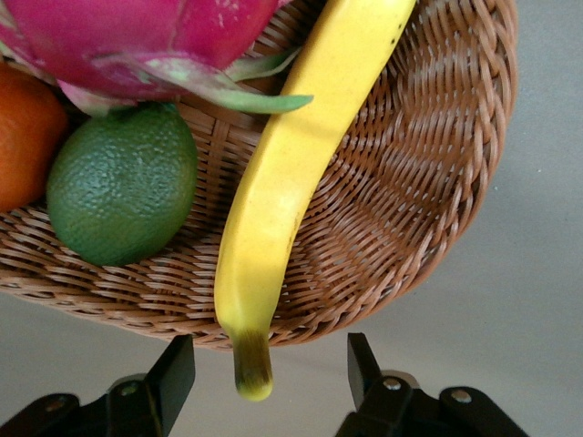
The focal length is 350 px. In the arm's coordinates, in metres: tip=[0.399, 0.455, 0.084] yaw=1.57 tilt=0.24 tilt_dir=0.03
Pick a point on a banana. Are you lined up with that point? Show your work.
Banana: at (291, 183)
Spot straight below the gripper: (270, 348)
Gap right in the image ≈ 0.011 m
Gap up in the image ≈ 0.074 m
Image right, in the arm's axes = (cos(yaw), sin(yaw)) = (cos(1.57), sin(1.57)) = (0.001, 1.000)
Image up, in the arm's axes = (-sin(yaw), cos(yaw)) = (-1.000, 0.001)
Move = gap right × image right + gap up × image up = 0.011 × (0.001, 1.000) + 0.074 × (-1.000, 0.001) = (-0.074, 0.011) m
Target = tip + move = (0.399, 0.455) + (-0.074, 0.011) = (0.325, 0.466) m
Distance to move = √((-0.074)² + 0.011²) = 0.075 m
Lined up (within 0.02 m)? 0.075 ≥ 0.02, so no
